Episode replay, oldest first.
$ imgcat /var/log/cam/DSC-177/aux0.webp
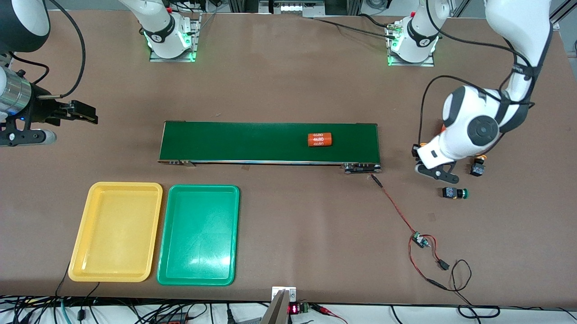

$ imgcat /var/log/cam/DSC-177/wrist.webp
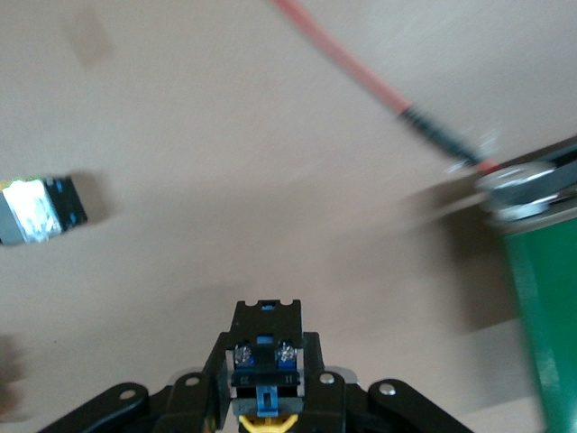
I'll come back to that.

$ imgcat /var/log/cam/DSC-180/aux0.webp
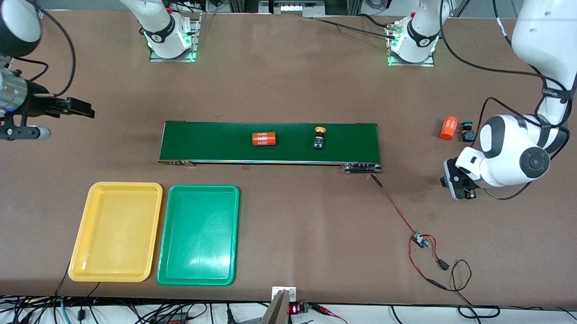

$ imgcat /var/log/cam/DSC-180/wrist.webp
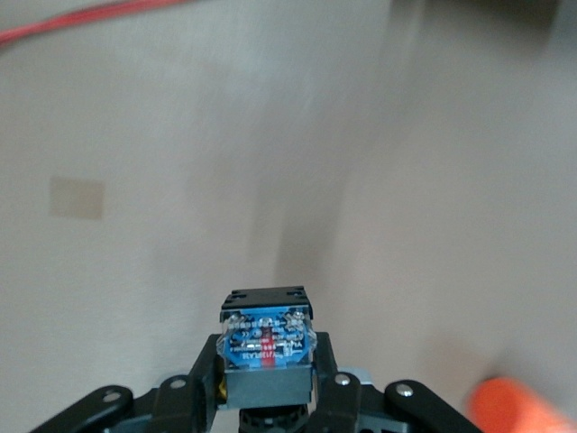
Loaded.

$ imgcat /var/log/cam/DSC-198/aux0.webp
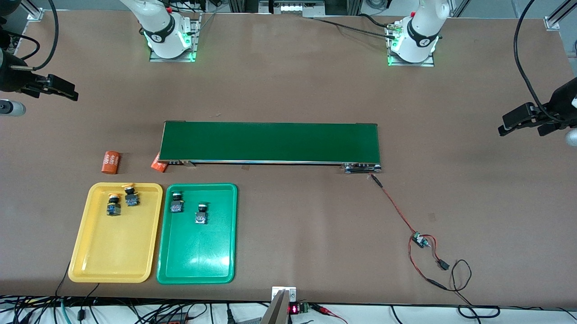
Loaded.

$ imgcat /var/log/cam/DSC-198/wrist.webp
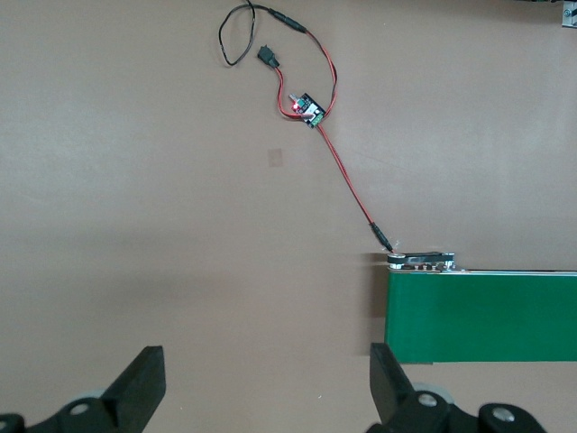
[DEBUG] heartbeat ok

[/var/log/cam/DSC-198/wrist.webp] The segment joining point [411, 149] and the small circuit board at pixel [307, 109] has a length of 19.3cm.
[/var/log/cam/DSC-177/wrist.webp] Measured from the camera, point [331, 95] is 22.0cm away.
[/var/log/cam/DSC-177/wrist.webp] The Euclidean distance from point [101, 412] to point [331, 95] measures 19.7cm.
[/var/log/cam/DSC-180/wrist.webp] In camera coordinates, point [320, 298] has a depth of 23.6cm.
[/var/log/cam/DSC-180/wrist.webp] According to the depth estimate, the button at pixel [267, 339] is 13.0cm from the camera.
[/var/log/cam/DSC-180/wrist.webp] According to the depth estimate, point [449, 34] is 22.6cm from the camera.
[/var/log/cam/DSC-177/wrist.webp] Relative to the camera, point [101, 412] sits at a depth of 9.9cm.
